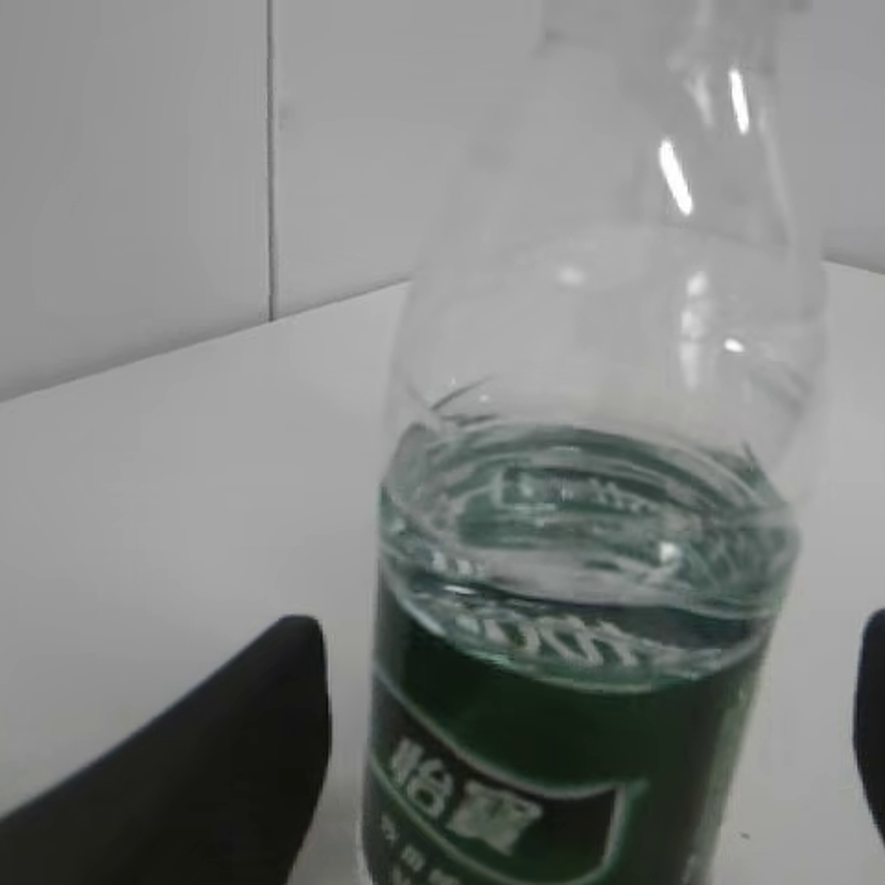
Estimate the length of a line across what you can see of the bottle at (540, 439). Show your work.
Real span ≈ 16.5 cm
Edges: (388, 430), (809, 455)
Span in the image = √((809 - 388)² + (455 - 430)²) = 422 px
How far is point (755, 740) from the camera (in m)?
0.22
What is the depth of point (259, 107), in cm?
38.6
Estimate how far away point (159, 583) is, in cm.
23.6
